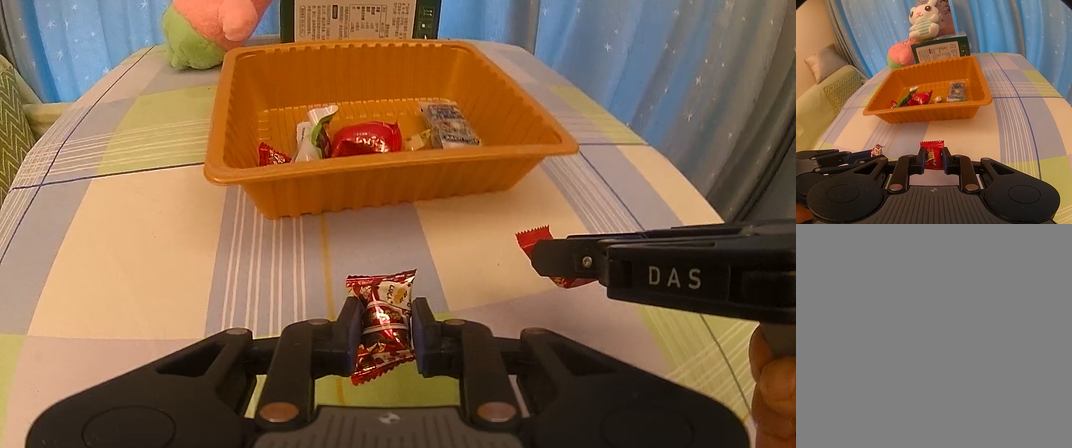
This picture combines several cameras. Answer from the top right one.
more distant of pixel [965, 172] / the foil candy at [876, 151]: the foil candy at [876, 151]
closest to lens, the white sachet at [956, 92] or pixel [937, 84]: the white sachet at [956, 92]
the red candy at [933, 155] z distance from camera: 135 millimetres
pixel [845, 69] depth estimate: 1092 millimetres
